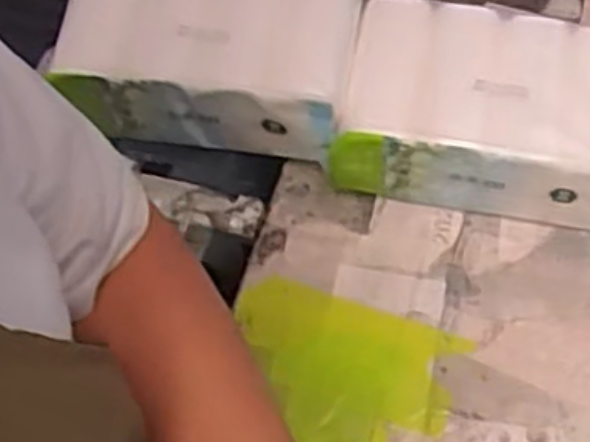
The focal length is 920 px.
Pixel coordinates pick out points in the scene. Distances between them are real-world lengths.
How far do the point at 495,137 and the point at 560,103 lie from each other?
5.5 cm

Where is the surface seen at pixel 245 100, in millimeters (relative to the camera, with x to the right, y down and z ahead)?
(-34, -83, 642)

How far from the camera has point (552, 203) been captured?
0.643m

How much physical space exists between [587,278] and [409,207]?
0.139 m

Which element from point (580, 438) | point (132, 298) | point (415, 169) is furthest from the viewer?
point (415, 169)

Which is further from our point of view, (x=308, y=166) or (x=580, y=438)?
(x=308, y=166)

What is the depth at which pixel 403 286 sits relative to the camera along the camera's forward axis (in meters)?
0.652

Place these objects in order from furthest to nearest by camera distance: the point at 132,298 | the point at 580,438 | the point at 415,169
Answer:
the point at 415,169 > the point at 580,438 > the point at 132,298

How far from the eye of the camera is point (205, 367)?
1.319ft

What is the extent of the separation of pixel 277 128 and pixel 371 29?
0.344 feet

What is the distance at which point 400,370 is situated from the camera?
0.617m

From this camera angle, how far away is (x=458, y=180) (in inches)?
25.46

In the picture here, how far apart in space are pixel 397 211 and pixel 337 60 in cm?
12.0

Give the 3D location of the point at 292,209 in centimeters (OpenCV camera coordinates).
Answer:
(-0.2, -0.9, 69.0)

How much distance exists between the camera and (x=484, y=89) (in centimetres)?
63.8

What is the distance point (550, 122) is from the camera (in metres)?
0.619

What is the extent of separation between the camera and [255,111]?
25.58 inches

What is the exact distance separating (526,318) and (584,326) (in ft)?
0.133

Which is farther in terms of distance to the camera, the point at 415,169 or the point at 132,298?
the point at 415,169

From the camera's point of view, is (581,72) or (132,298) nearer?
(132,298)

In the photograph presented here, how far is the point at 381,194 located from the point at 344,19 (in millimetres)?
132

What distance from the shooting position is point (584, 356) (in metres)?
0.615

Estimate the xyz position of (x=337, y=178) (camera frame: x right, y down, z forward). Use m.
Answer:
(0.031, -0.031, 0.682)
